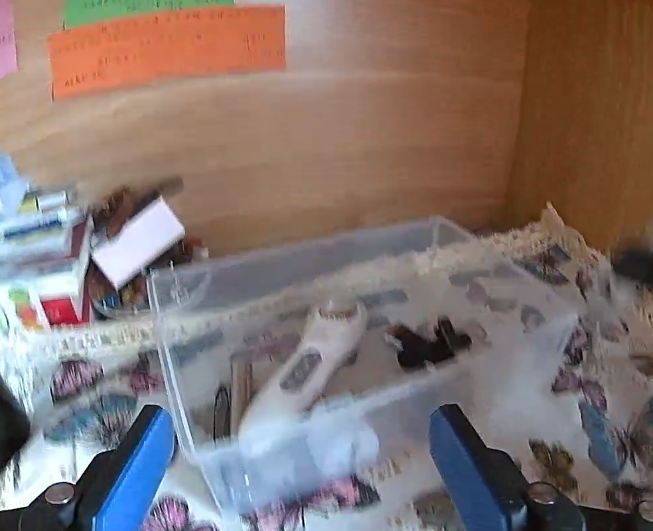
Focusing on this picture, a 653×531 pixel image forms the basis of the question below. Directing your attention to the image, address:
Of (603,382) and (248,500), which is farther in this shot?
(603,382)

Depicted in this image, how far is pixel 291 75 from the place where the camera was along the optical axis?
350 millimetres

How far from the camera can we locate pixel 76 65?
26.4 cm

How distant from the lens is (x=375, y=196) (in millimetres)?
452

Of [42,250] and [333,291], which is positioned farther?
[333,291]

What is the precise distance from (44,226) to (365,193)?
322mm

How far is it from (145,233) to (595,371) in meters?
0.391

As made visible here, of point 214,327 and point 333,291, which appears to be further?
point 333,291

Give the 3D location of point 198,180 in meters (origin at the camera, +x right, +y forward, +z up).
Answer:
(-0.117, 0.361, 0.081)

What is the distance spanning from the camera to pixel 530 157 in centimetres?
47.5

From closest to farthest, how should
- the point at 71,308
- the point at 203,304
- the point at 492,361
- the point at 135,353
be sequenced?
1. the point at 492,361
2. the point at 71,308
3. the point at 135,353
4. the point at 203,304

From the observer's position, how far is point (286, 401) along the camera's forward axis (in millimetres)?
233

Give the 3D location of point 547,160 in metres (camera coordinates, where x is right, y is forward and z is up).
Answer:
(0.278, 0.449, 0.136)

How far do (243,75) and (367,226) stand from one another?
8.57 inches

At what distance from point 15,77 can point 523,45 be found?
1.813 ft

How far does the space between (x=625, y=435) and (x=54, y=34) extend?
21.70 inches

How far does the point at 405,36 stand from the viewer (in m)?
0.371

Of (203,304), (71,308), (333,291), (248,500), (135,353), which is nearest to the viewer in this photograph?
(248,500)

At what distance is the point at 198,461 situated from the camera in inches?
5.82

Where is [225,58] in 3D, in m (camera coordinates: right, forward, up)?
(-0.085, 0.318, 0.184)

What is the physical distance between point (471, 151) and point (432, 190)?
74mm

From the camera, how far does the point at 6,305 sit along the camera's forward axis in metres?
0.217

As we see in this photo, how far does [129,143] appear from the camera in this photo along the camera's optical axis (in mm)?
318
